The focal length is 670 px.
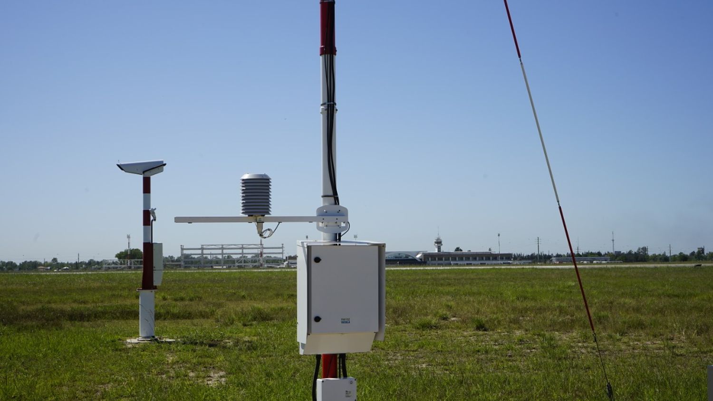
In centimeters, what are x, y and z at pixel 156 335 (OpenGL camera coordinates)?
(-390, -262, -1294)

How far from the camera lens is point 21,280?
4334 cm

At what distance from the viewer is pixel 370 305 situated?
13.7 ft

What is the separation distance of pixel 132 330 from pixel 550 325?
8.72 metres

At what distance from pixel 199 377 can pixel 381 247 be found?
5.27m

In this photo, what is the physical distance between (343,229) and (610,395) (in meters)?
3.59

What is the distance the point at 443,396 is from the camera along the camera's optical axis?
7211 millimetres

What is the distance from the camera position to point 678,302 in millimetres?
19359

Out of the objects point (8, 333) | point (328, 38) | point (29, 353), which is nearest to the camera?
point (328, 38)

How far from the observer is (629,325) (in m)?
14.0

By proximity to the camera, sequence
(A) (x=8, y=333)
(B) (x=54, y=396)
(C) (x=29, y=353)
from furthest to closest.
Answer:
1. (A) (x=8, y=333)
2. (C) (x=29, y=353)
3. (B) (x=54, y=396)

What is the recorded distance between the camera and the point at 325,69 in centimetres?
459

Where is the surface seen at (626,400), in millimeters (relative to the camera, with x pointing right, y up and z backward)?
(2775, -2058, -6832)

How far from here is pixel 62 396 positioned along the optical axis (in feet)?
24.3

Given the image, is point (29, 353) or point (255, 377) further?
point (29, 353)

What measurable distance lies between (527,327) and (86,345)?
28.2 ft

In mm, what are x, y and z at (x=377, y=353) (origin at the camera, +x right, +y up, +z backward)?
(338, -2450, -10633)

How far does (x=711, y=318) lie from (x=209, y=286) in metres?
22.8

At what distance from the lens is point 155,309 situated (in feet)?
61.7

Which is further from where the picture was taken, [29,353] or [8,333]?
[8,333]

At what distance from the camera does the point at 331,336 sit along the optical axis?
13.7 feet

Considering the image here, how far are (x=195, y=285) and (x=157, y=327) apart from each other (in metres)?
17.7

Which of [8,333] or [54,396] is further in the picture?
[8,333]
